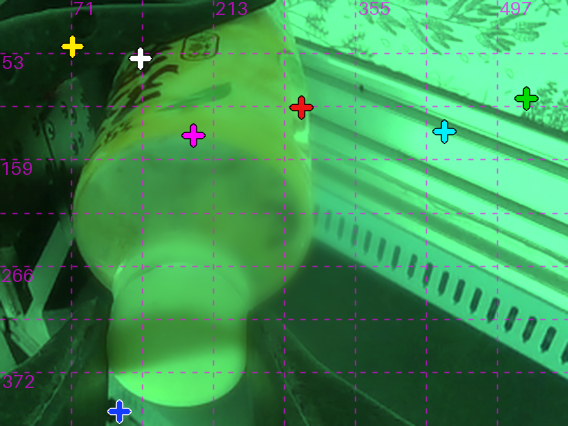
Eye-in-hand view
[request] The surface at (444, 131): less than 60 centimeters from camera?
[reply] Yes.
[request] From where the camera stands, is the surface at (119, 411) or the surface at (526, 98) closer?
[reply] The surface at (526, 98) is closer to the camera.
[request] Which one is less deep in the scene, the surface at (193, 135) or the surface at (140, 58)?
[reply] The surface at (193, 135) is nearer the lens.
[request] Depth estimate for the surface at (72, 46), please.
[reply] 18.8 centimeters.
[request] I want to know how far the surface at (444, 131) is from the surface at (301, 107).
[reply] About 21.1 centimeters.
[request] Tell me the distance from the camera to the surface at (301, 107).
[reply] I'd say 20.6 centimeters.
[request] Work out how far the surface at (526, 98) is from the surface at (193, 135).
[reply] Estimated: 25.0 centimeters.
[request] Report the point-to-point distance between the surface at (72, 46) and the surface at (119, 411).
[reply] About 71.0 centimeters.
